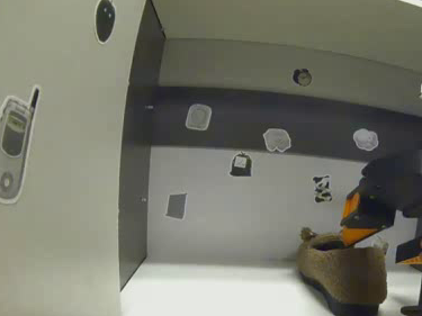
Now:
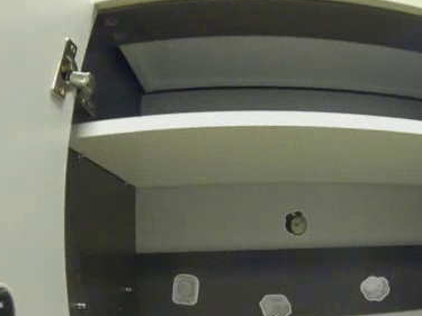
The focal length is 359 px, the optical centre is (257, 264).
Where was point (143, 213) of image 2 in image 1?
[170, 55]
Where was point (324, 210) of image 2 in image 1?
[328, 71]
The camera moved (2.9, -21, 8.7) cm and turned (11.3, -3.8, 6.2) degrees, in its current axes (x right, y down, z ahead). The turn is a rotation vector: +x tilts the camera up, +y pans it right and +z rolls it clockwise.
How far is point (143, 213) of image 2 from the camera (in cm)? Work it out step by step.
Same point in image 1: (170, 55)
Lens distortion: too large to triangulate
Estimated depth ≈ 53.1 cm
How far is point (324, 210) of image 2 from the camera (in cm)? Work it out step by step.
Same point in image 1: (328, 71)
Lens distortion: too large to triangulate
Estimated depth ≈ 56.1 cm
